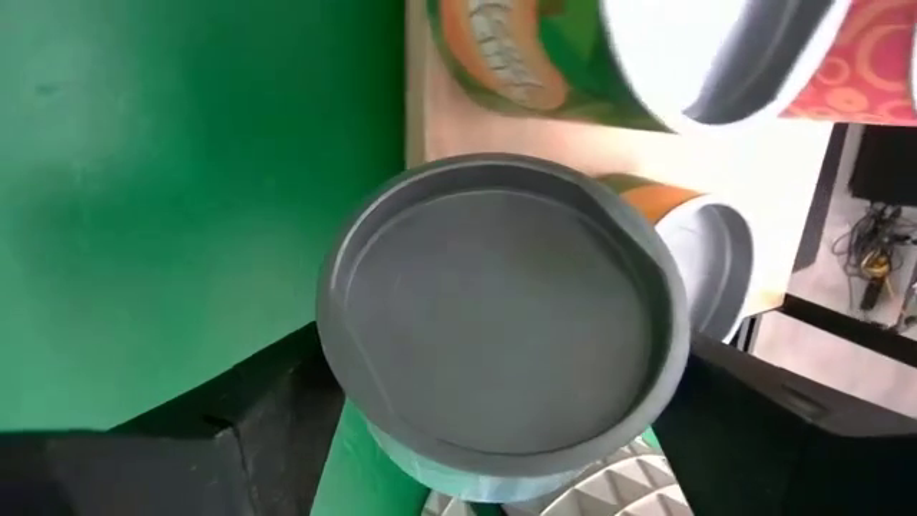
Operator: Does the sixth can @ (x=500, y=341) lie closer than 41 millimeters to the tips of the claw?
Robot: Yes
